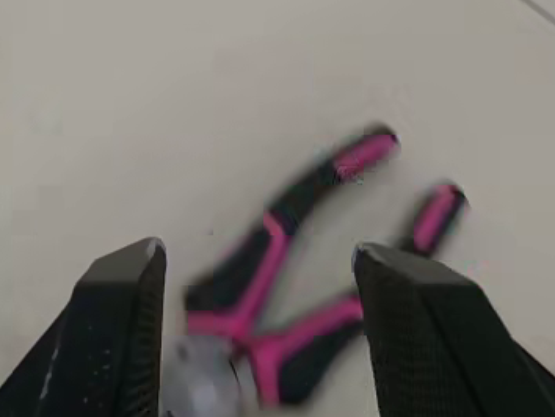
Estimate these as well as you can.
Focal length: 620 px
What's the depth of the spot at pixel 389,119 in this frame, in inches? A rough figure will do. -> Roughly 9 inches.
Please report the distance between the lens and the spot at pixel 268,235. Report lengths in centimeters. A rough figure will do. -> About 19 centimeters from the camera.
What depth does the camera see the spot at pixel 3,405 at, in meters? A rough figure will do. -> Depth: 0.06 meters.
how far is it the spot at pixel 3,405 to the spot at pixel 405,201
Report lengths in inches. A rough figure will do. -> About 7 inches apart.
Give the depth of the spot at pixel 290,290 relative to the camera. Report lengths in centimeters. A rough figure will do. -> The camera is 20 centimeters from the spot at pixel 290,290.
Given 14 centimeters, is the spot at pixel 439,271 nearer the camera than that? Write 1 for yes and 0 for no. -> 1
